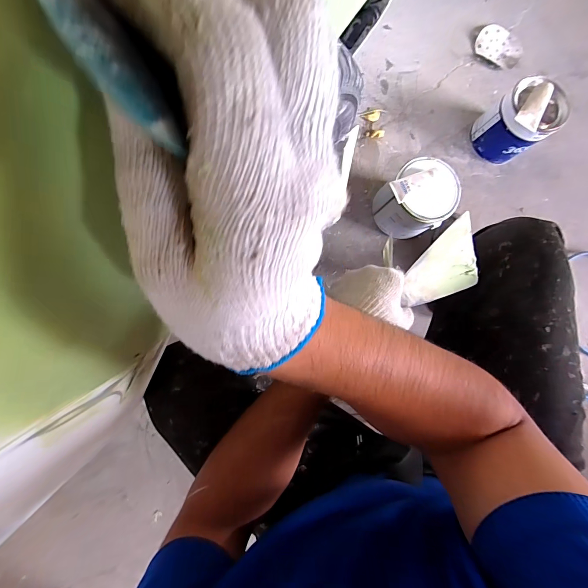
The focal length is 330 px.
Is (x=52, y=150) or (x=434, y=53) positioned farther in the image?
(x=434, y=53)

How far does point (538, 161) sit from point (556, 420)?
89.1cm

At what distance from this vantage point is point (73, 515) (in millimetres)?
688

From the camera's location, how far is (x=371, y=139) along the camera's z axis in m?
0.905

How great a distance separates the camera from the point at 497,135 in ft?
2.944

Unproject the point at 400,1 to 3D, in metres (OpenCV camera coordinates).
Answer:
(0.300, -0.832, 0.958)

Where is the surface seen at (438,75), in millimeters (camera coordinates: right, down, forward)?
(418, -634, 983)

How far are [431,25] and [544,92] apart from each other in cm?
40.1

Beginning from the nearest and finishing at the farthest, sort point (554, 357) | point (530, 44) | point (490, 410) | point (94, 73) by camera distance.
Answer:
point (94, 73), point (490, 410), point (554, 357), point (530, 44)

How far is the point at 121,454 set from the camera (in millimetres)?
724

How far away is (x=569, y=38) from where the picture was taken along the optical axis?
105.9 cm

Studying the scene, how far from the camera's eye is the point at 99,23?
0.073 metres

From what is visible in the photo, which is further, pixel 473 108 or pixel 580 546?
pixel 473 108

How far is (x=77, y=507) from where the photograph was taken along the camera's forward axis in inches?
27.16

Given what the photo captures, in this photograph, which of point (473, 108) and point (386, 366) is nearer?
point (386, 366)

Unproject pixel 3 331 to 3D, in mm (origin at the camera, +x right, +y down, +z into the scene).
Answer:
(-117, 15, 126)

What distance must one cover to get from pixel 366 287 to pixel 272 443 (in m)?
0.182

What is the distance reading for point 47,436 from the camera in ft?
0.651

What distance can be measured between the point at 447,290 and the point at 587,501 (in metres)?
0.259

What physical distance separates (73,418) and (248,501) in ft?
0.596

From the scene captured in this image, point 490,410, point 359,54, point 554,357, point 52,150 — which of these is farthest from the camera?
point 359,54

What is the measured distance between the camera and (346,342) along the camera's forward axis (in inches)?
6.78

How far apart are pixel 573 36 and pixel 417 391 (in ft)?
4.709
